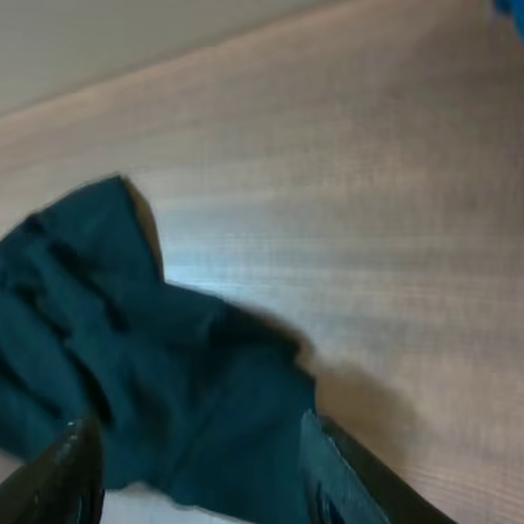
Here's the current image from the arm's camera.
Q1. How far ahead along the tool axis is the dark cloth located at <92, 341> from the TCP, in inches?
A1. 10.3

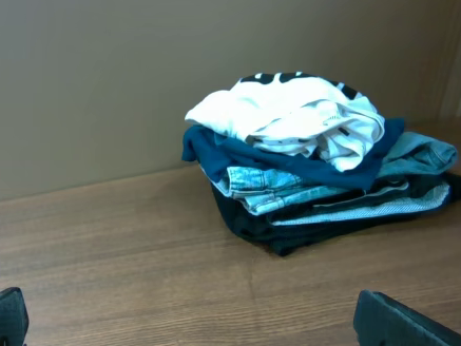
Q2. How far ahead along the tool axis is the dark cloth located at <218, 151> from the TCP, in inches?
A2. 12.9

